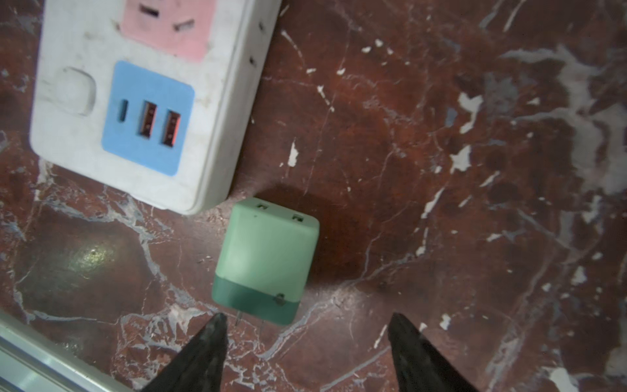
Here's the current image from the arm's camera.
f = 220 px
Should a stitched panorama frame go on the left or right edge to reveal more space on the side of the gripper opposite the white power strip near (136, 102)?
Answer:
Right.
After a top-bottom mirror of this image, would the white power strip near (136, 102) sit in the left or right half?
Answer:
Left.
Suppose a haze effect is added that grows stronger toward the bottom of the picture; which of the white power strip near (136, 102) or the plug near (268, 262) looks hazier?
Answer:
The plug.
